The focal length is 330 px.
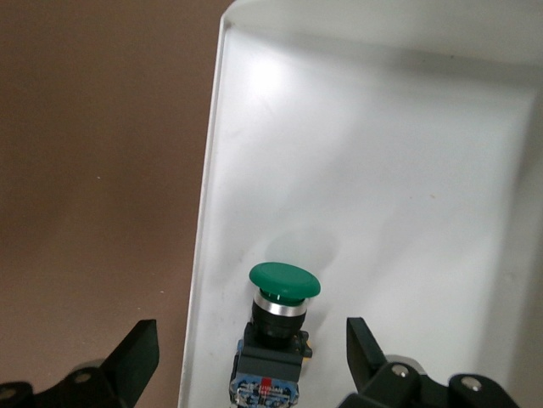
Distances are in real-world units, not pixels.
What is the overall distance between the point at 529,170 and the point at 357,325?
0.142 m

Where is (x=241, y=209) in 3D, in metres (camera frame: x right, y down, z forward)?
(-0.019, 0.002, 0.192)

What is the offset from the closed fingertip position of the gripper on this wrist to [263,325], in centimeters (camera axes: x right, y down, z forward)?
(0.6, 0.3, 0.6)

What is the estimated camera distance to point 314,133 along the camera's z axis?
18.9 centimetres

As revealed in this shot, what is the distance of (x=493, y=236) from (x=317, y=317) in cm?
11.6

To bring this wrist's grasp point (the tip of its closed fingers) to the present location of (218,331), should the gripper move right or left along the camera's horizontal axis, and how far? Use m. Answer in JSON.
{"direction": "left", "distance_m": 0.023}

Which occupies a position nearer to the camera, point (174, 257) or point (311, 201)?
point (311, 201)

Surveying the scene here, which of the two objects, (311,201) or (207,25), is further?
(207,25)

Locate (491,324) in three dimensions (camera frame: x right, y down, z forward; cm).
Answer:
(13.4, 7.3, 20.0)

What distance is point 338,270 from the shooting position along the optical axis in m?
0.197

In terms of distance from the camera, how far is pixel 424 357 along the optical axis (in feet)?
0.662

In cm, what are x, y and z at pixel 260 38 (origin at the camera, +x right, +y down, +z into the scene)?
(-0.7, -9.3, 18.2)

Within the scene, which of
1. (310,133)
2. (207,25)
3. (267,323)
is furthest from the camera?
(207,25)

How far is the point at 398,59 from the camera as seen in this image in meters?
0.185

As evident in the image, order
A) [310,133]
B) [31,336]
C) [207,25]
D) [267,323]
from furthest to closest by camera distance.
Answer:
[31,336], [207,25], [310,133], [267,323]

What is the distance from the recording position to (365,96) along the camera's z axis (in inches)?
7.35

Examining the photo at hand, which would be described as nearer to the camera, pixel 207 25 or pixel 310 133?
pixel 310 133

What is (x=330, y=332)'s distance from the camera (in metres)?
0.200

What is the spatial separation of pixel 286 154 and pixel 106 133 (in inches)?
6.65

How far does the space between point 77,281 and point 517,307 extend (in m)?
0.331

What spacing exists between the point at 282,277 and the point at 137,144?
17.7 cm

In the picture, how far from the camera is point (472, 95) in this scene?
18.7 centimetres

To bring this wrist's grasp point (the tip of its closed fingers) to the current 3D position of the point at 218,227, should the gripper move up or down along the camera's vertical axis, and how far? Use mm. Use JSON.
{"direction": "up", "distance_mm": 47}

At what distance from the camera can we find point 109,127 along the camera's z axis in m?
0.269

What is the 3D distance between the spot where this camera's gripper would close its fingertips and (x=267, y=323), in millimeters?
9

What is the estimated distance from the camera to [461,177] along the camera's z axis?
0.192 metres
